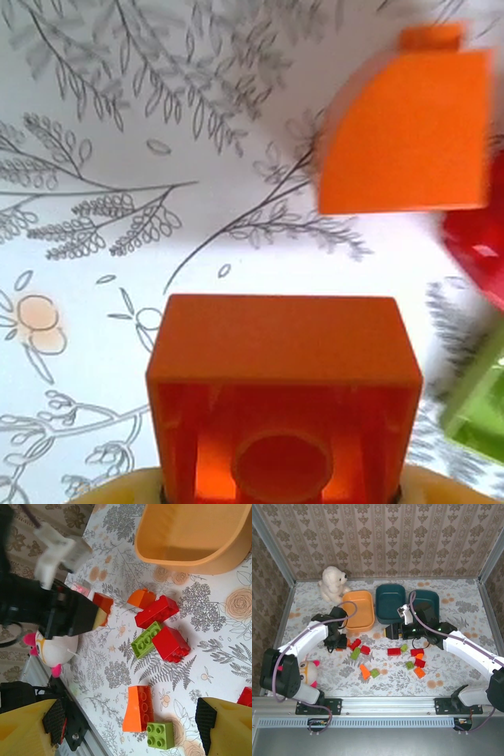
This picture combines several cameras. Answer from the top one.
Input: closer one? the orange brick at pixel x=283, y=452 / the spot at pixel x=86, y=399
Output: The orange brick at pixel x=283, y=452 is closest.
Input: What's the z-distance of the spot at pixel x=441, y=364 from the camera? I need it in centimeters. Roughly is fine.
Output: 16 cm from the camera.
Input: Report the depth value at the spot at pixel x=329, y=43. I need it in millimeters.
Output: 137 mm, roughly.
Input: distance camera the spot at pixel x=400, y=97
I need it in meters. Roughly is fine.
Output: Somewhere near 0.11 m.
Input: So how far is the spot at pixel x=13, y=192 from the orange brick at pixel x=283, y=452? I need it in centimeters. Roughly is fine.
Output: About 10 cm.
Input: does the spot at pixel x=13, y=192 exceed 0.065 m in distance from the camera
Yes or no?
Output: Yes.
